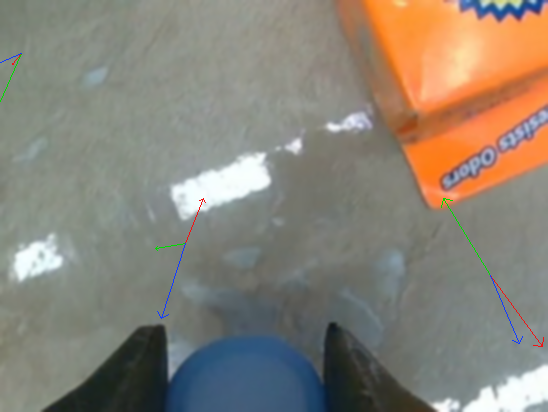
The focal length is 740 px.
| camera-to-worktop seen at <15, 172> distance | 170 millimeters. |
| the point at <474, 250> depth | 163 millimeters. |
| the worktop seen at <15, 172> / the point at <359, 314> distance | 86 millimeters. |
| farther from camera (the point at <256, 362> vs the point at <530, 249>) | The point at <530, 249>. |
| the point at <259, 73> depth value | 165 millimeters. |
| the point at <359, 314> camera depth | 165 millimeters. |
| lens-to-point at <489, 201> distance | 162 millimeters. |
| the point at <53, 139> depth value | 169 millimeters. |
